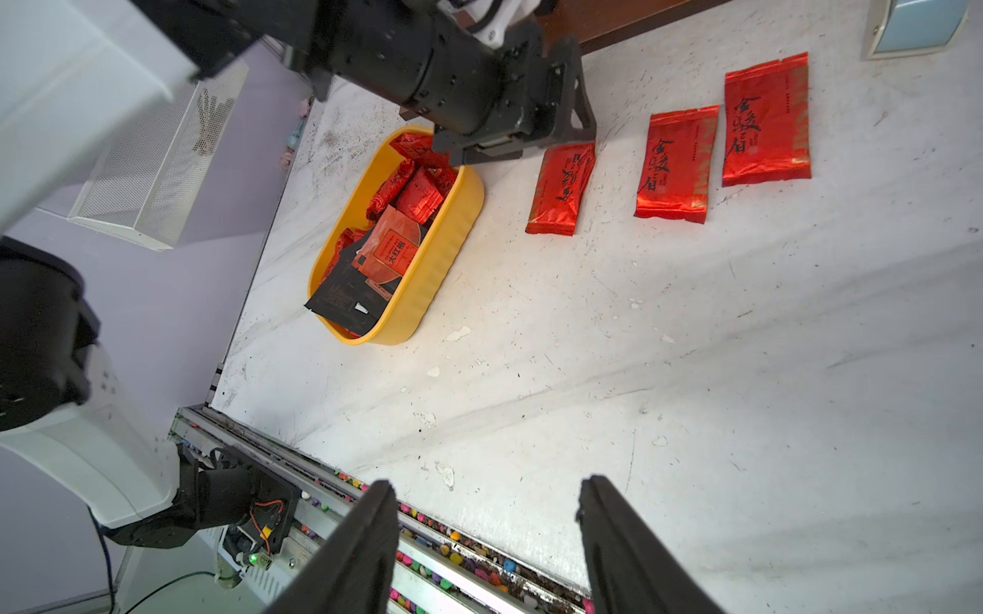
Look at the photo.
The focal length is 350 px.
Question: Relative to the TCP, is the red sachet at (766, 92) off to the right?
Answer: yes

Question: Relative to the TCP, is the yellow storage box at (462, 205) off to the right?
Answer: no

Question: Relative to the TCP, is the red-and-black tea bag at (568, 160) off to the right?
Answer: yes

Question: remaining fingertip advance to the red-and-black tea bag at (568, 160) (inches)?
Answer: 12.3 in

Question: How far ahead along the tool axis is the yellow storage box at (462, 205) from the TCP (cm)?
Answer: 31.0 cm

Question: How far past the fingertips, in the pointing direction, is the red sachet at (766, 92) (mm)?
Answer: 258 mm

